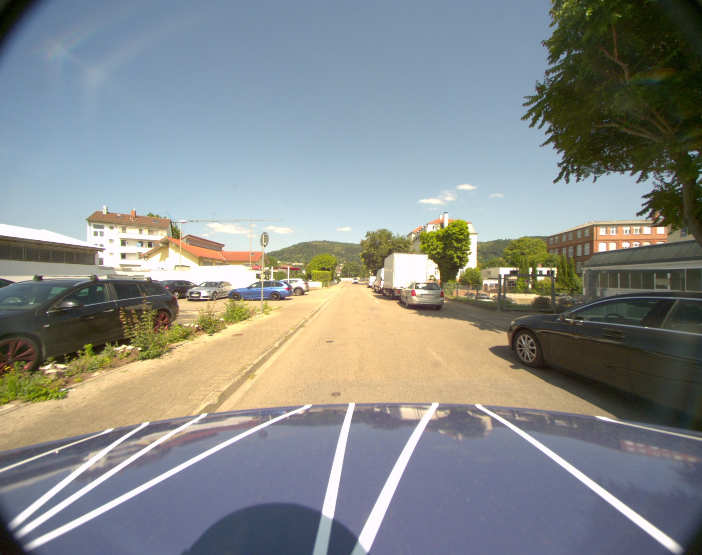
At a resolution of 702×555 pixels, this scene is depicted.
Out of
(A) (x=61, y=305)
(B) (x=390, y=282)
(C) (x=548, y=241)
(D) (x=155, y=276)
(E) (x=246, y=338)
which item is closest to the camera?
(A) (x=61, y=305)

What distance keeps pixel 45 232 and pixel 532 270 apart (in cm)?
8721

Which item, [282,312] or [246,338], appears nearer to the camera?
[246,338]

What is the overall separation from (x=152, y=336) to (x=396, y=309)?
12522 millimetres

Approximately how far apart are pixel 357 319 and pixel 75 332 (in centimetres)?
772

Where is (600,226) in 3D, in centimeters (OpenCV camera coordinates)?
(6297, -1351, 6261)

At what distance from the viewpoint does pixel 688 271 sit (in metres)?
22.0

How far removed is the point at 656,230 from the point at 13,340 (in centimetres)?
1540

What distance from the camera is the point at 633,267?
26689mm

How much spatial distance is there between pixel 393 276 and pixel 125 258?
62003 mm

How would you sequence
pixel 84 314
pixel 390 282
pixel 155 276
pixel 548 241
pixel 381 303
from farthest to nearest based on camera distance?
pixel 548 241 > pixel 155 276 > pixel 381 303 > pixel 390 282 > pixel 84 314

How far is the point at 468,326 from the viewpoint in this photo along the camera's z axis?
32.8ft

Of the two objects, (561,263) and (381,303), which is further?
(561,263)

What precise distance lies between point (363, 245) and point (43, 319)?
57624 mm

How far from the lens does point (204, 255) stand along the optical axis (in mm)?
41710

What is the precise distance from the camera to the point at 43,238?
1583 cm

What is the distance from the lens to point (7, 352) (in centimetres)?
346

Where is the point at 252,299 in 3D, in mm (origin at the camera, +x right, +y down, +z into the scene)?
(-7025, 1302, 17229)

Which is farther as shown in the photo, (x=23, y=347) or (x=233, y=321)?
(x=233, y=321)

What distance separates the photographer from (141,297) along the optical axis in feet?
19.5

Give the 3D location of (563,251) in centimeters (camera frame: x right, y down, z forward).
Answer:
(5919, -794, 6902)

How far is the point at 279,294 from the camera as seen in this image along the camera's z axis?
17.3m

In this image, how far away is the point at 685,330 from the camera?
2.43 m
